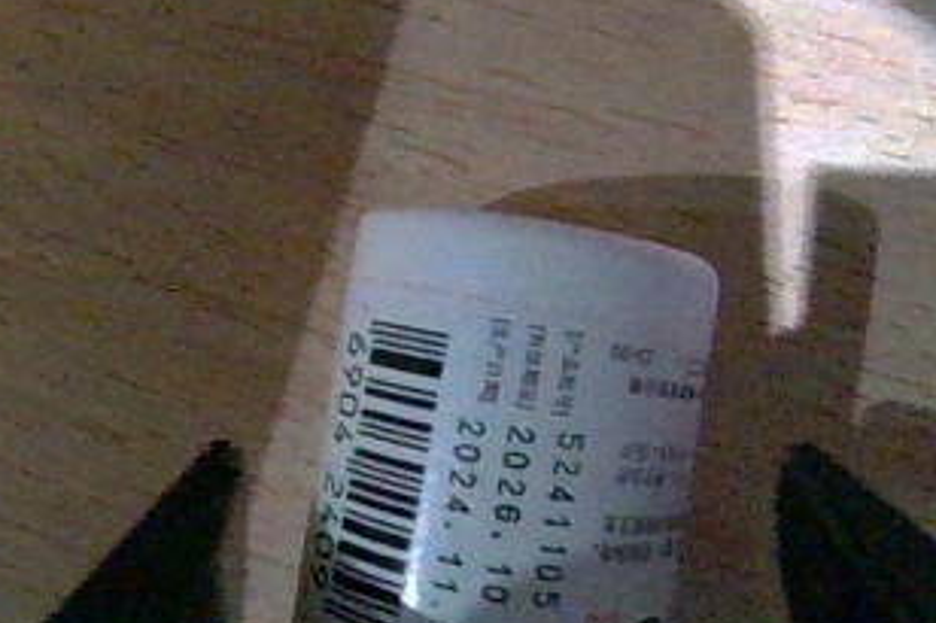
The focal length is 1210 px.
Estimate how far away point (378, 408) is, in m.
0.09
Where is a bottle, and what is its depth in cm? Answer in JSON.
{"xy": [515, 387], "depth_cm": 8.4}
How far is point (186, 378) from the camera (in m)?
0.11
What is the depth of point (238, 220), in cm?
11.4
